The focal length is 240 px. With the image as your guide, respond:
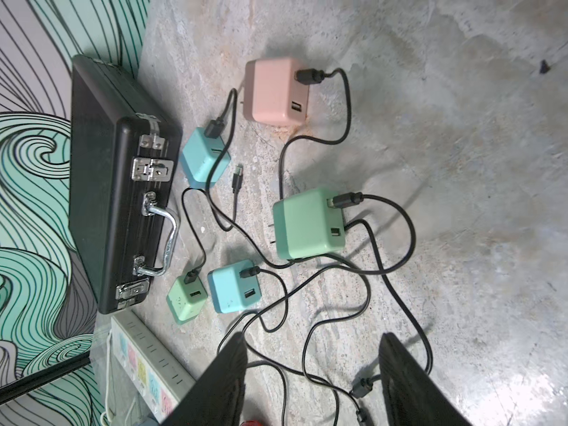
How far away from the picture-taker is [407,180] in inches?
5.61

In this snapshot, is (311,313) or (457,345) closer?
(457,345)

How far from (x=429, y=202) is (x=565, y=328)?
0.081 meters

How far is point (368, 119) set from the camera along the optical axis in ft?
0.510

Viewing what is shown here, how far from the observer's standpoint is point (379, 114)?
0.150m

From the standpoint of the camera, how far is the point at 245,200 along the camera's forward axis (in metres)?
0.248

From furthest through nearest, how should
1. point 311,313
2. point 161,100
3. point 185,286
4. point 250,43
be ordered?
1. point 161,100
2. point 185,286
3. point 250,43
4. point 311,313

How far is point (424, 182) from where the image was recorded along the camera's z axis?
0.136 m

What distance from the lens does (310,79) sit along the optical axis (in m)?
0.162

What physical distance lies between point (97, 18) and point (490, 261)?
519mm

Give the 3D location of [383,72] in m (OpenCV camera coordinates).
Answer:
(0.064, -0.084, 0.146)

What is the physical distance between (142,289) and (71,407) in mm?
675

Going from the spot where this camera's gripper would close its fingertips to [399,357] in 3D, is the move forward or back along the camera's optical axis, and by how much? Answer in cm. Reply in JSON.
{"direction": "back", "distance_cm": 2.0}

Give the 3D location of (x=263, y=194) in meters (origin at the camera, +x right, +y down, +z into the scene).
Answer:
(-0.017, -0.017, 0.229)

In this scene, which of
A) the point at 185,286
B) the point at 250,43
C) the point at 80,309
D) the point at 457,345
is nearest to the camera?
the point at 457,345

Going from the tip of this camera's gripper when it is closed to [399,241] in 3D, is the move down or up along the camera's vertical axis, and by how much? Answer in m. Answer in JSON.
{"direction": "up", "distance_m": 0.032}

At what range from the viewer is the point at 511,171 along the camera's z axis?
0.109m

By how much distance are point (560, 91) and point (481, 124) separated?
3.0cm

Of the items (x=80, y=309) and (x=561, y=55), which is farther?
(x=80, y=309)

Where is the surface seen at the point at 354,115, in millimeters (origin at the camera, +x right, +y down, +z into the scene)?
(50, -63, 162)

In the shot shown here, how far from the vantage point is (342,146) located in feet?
0.560

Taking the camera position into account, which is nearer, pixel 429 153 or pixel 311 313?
pixel 429 153

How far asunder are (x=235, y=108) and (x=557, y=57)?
0.225 m

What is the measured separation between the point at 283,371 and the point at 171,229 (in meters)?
0.221

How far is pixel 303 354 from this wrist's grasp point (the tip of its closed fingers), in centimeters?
13.3

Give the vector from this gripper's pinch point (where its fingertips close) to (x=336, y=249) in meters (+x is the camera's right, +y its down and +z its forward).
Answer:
(0.025, -0.027, 0.065)

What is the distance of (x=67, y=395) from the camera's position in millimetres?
788
